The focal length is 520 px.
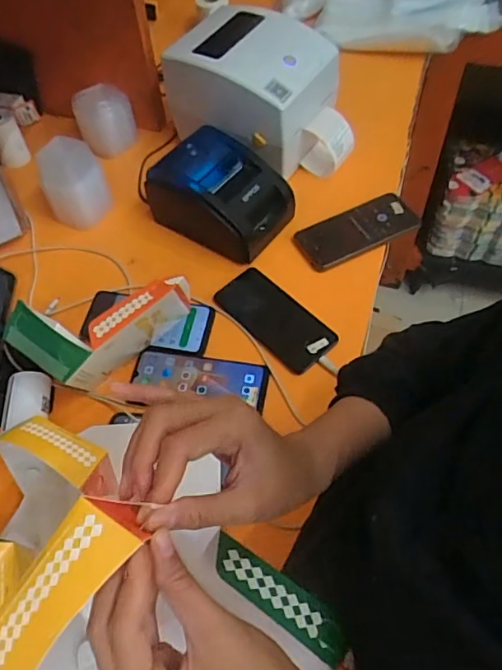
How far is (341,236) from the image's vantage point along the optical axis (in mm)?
726

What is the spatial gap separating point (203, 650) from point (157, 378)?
1.396 feet

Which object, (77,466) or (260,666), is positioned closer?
(260,666)

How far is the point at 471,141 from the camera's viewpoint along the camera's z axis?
1.358 metres

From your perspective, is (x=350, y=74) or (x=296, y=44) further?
(x=350, y=74)

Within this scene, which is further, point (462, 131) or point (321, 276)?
point (462, 131)

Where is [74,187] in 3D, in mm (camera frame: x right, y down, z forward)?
(-253, -211, 745)

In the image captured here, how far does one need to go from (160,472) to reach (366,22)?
94.4cm

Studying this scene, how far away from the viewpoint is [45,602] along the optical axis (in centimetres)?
24.8

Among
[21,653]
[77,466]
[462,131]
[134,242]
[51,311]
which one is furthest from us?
[462,131]

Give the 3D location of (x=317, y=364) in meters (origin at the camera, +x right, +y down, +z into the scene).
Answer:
(0.081, 0.036, 0.636)

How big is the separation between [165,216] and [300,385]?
0.327 m

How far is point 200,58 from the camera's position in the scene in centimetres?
71.0

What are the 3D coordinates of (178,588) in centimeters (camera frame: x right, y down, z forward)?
(-3.5, 12.2, 25.1)

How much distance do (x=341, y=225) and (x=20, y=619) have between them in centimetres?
61.6

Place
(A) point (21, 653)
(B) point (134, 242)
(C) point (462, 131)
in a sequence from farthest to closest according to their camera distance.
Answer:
1. (C) point (462, 131)
2. (B) point (134, 242)
3. (A) point (21, 653)

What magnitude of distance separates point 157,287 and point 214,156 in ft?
0.789

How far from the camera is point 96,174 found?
0.730 metres

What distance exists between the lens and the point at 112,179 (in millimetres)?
845

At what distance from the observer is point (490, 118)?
4.281ft

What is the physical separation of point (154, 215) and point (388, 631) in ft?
2.048

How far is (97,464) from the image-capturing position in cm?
48.5

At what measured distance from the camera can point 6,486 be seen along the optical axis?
59.0 centimetres
